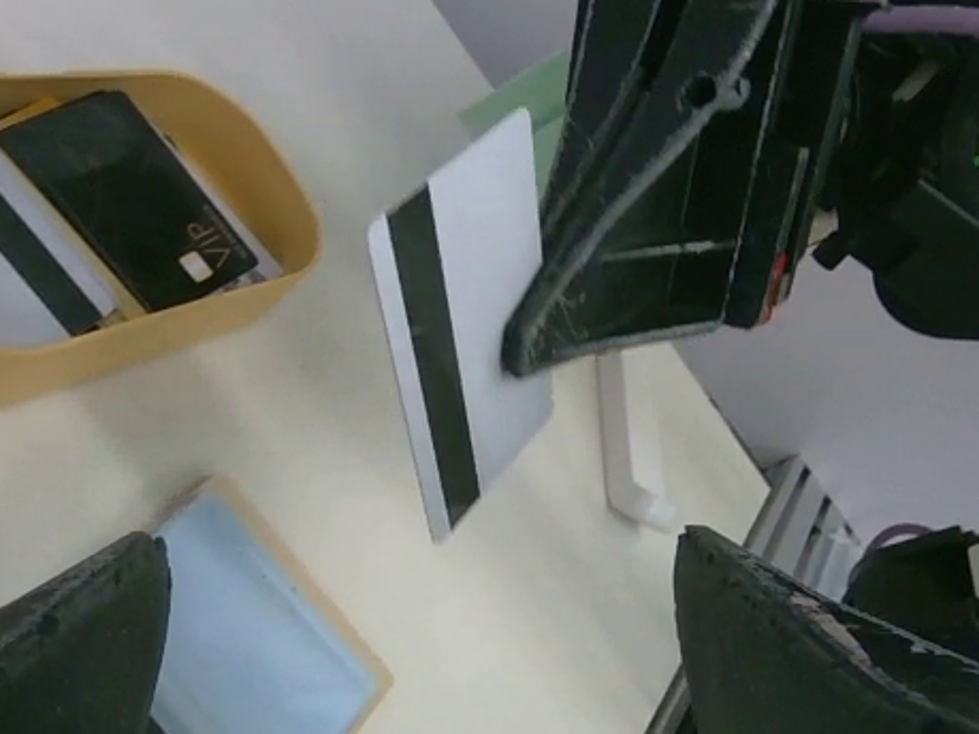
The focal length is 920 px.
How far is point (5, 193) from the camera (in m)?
0.299
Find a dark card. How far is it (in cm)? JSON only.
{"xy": [92, 154], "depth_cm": 33.2}
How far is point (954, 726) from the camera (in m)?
0.071
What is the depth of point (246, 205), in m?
0.403
